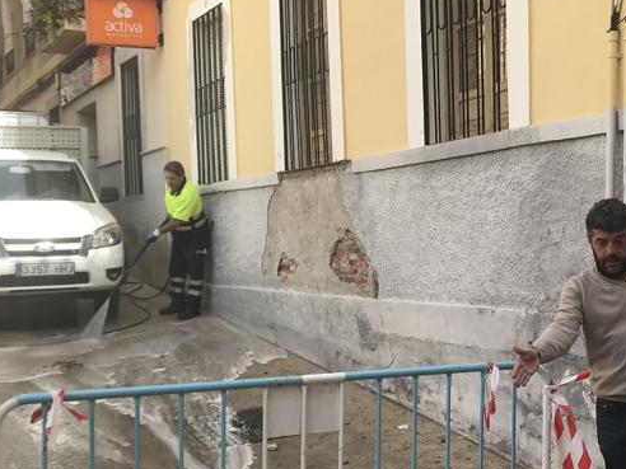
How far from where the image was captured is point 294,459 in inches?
192

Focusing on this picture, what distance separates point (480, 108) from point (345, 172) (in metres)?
1.57

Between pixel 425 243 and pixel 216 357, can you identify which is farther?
pixel 216 357

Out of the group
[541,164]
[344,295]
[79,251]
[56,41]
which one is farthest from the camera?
[56,41]

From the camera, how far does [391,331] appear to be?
19.1ft

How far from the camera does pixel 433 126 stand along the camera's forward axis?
5.48 metres

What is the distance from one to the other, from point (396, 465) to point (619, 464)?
2.13 meters

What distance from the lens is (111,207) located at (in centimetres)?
1266

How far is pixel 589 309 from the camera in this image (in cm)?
276

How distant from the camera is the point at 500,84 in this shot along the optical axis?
196 inches

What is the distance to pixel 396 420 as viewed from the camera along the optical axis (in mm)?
5466

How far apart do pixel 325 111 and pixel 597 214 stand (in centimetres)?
443

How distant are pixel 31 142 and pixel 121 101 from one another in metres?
1.75

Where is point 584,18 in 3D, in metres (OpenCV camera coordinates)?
(1.52, -1.21, 4.15)

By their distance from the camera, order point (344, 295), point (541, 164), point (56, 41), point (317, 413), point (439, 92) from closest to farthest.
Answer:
point (317, 413) < point (541, 164) < point (439, 92) < point (344, 295) < point (56, 41)

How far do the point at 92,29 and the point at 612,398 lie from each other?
8584 millimetres

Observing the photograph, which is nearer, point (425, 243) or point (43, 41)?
point (425, 243)

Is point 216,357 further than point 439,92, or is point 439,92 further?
point 216,357

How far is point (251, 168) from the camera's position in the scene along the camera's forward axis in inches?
319

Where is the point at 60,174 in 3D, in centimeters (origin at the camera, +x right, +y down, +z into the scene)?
(-309, -73, 923)

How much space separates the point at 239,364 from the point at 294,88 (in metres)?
2.71

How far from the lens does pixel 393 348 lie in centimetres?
578

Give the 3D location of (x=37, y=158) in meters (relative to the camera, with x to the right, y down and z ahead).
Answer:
(-3.37, -0.93, 9.21)
